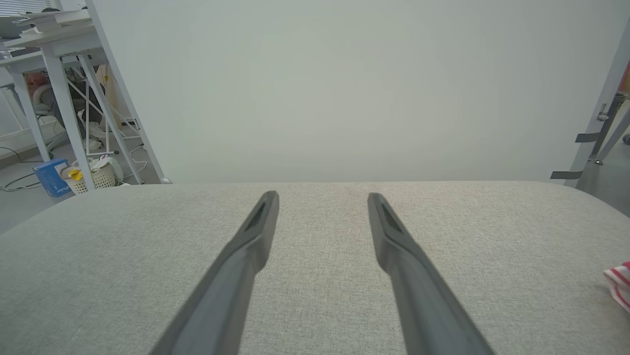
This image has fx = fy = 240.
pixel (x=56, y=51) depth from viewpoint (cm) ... 80.0
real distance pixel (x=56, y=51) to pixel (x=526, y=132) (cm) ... 144.0
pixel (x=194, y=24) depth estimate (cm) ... 53.9
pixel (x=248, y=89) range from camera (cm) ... 57.7
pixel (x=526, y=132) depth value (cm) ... 50.5
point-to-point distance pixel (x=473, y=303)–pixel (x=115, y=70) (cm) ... 90.0
